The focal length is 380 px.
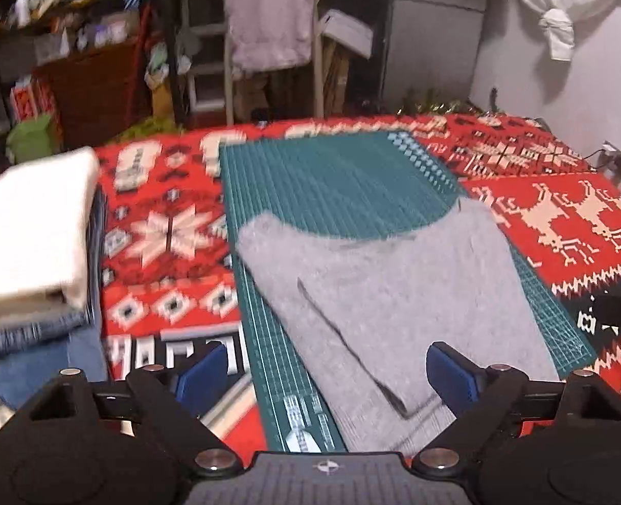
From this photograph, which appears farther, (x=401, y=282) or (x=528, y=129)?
(x=528, y=129)

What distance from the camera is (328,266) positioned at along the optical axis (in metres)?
0.33

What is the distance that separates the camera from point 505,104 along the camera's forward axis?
1606 mm

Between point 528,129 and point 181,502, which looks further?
point 528,129

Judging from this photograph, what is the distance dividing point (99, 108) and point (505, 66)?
1.96 metres

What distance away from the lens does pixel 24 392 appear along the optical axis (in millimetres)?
223

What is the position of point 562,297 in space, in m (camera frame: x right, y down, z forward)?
(0.260, 0.046, 0.328)

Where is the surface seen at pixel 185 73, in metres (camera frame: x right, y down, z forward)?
(-0.577, -0.813, 1.540)

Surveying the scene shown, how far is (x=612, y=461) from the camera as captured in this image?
0.144 feet

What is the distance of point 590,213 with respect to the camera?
1.442ft

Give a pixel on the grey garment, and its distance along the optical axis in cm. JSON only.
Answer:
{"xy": [395, 291], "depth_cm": 30.9}

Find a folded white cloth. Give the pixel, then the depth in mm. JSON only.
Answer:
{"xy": [27, 235], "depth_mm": 275}

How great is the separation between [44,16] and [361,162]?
5.554ft

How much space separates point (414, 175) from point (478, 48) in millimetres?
1695

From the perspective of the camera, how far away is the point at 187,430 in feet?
0.22

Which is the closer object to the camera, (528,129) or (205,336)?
(205,336)

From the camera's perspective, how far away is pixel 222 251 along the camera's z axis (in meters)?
0.37

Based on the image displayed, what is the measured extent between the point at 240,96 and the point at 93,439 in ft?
5.93

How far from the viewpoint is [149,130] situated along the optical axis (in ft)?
4.97
